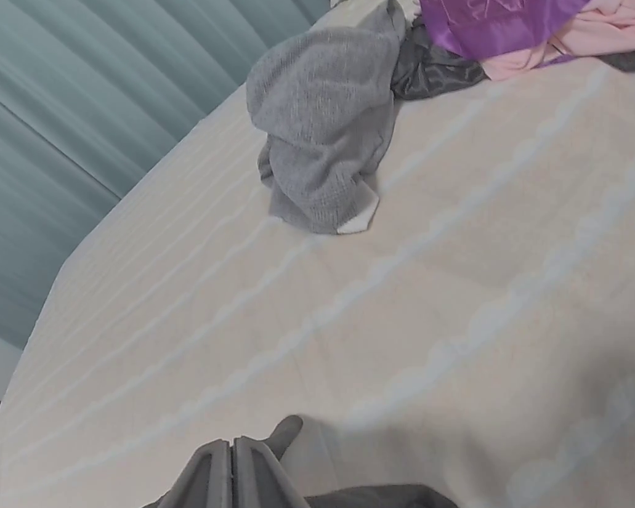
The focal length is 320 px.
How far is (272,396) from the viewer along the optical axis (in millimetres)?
207

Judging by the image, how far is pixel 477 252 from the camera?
0.658 ft

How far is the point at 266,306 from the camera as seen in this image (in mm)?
268

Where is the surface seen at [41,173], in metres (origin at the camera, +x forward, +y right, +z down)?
(1.112, -1.255, -0.415)

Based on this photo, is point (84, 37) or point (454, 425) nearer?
point (454, 425)

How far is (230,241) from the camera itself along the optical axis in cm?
37.2

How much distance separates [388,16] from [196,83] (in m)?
1.095

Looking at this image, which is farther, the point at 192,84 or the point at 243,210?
the point at 192,84

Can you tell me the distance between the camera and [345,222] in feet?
0.871

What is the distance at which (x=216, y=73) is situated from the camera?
3.853ft

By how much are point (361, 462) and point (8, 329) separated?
2.579 metres

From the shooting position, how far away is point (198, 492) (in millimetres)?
56

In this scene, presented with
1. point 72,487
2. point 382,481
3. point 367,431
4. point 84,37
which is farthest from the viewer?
point 84,37

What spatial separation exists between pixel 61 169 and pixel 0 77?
51.7 cm

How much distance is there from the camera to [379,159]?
30.8 cm

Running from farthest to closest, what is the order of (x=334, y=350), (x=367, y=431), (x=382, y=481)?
(x=334, y=350), (x=367, y=431), (x=382, y=481)

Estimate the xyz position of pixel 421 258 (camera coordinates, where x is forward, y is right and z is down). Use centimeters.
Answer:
(21.9, 7.0, 0.3)

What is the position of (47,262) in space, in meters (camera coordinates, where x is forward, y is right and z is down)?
(1.357, -1.482, 0.024)

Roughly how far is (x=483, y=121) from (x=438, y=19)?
0.124 meters

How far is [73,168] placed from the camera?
1.161 m

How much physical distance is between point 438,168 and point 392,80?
0.139 metres

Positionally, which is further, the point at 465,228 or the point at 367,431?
the point at 465,228

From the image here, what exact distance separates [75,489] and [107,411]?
0.345 feet
